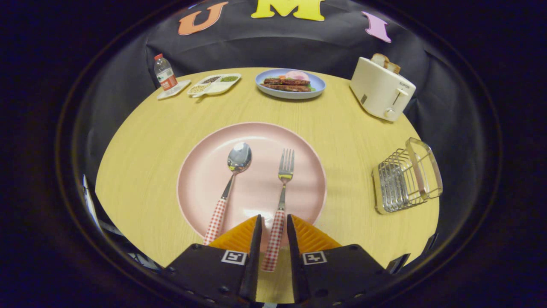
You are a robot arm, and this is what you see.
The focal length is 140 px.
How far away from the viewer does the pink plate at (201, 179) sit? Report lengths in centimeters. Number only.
17.4
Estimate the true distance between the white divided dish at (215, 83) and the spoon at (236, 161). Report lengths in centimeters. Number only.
33.3
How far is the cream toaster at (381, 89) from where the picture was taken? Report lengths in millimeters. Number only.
217
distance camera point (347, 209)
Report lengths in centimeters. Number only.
16.3
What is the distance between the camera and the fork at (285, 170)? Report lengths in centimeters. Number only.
19.2
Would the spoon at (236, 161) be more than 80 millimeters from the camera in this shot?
yes
